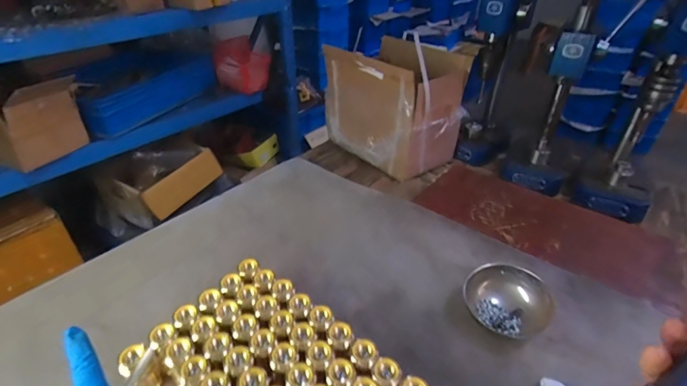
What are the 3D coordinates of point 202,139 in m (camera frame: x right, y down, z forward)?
(-0.651, -0.247, 1.745)

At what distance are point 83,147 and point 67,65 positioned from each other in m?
0.337

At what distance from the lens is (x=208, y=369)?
1.342ft

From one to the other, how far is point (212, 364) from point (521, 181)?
2.210 ft

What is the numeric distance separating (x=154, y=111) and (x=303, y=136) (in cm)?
66.1

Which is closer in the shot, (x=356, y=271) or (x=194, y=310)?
(x=194, y=310)

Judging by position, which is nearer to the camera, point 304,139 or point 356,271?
point 356,271

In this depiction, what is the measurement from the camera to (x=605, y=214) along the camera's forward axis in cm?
71.2

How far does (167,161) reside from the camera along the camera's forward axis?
1244mm

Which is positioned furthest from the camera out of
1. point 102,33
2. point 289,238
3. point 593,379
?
point 102,33

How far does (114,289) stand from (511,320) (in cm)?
55.5

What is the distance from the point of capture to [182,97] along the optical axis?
1206 millimetres

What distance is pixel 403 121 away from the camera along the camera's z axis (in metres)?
0.751

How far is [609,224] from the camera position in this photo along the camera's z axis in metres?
0.661

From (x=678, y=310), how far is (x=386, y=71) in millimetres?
592

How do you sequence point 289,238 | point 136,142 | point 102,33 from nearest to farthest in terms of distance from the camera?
point 289,238 < point 102,33 < point 136,142

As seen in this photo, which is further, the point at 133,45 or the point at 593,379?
the point at 133,45

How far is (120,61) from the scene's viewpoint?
1299 millimetres

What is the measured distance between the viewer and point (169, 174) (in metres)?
1.253

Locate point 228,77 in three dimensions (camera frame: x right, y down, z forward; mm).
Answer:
(-399, -399, 1306)

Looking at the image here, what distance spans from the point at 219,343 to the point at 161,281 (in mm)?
195

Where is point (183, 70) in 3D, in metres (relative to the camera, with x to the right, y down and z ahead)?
(-0.500, -0.383, 1.181)

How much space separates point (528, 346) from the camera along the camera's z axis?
47.9 centimetres
